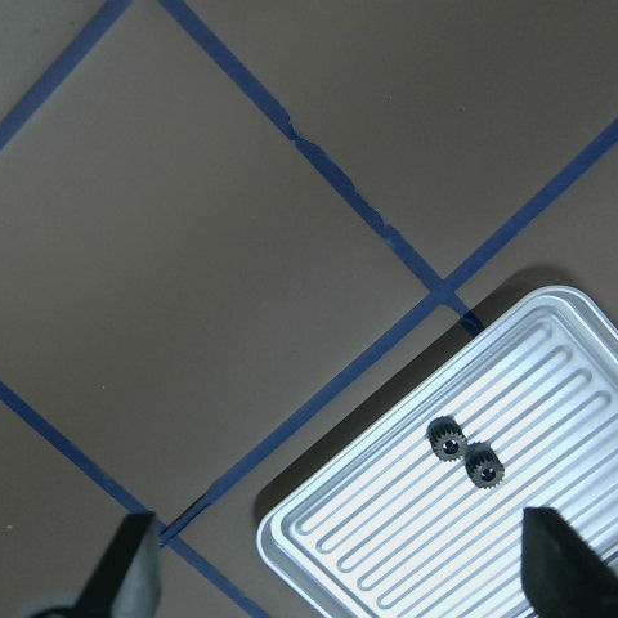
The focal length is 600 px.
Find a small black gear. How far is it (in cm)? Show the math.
Position in the image: (448, 440)
Opposite edges: (436, 418), (457, 458)
Size in pixels = √((457 - 436)² + (458 - 418)²) = 45 px
Actual size ≈ 2.7 cm
Depth = focal length × actual size / size in pixels = 600 × 2.7 / 45 = 36.0 cm
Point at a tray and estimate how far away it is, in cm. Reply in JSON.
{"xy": [388, 533], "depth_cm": 39.4}
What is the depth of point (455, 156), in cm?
33.6
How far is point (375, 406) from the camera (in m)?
0.374
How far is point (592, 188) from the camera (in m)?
0.339
